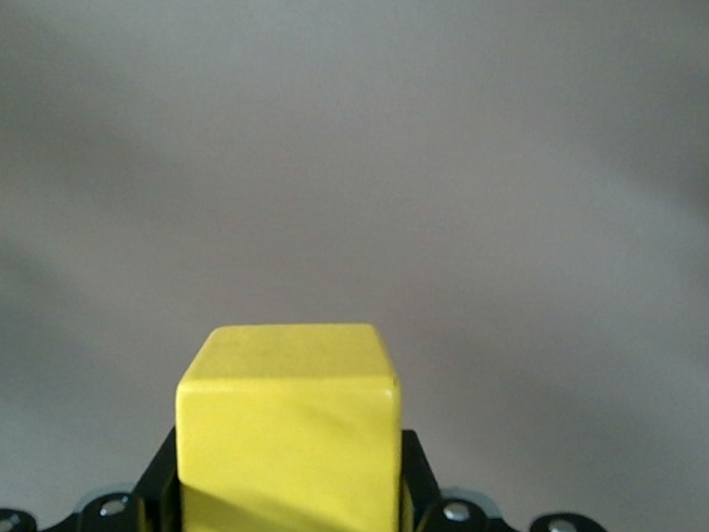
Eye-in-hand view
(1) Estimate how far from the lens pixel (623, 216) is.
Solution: Roughly 447 mm
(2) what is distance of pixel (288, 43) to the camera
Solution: Roughly 451 mm
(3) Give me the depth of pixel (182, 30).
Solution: Roughly 459 mm
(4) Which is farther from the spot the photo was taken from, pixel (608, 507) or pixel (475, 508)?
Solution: Pixel (608, 507)
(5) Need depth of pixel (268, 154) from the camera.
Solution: Roughly 474 mm
